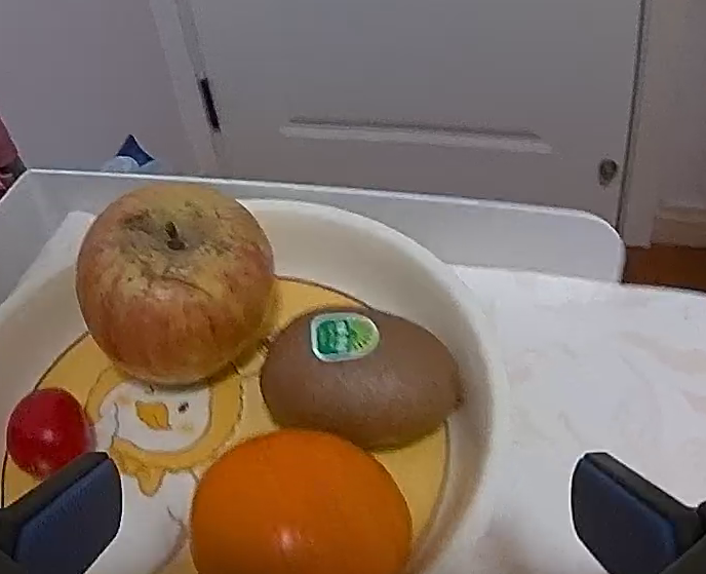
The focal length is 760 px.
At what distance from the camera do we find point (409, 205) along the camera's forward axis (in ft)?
0.981

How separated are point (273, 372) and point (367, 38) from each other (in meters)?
1.072

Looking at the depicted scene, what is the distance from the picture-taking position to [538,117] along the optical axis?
1.247 metres

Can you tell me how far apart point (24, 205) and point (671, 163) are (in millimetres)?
1160

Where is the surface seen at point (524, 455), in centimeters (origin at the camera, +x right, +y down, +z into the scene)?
(5.9, 5.8, 25.4)

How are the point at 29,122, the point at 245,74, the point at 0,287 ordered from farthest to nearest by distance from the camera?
the point at 245,74 > the point at 29,122 > the point at 0,287

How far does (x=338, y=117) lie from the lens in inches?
53.44

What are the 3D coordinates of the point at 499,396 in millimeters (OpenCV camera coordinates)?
(45, 34, 233)

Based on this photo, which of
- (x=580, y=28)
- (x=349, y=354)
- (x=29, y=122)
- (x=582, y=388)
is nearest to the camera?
(x=349, y=354)

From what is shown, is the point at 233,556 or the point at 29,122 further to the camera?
the point at 29,122

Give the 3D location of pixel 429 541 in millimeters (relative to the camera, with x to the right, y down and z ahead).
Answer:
(23, 76, 219)

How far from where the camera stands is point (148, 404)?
0.278m

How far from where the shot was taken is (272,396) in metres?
0.245

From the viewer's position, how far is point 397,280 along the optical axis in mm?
285

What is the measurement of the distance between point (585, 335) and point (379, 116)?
3.605ft

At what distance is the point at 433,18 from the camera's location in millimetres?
1164

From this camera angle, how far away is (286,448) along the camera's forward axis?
203 millimetres

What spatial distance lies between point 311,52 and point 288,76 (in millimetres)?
68

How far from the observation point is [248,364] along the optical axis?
28.7 centimetres

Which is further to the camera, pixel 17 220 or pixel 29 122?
pixel 29 122

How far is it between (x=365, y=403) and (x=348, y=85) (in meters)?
1.136

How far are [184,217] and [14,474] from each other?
11.4 cm

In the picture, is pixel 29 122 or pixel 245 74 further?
pixel 245 74
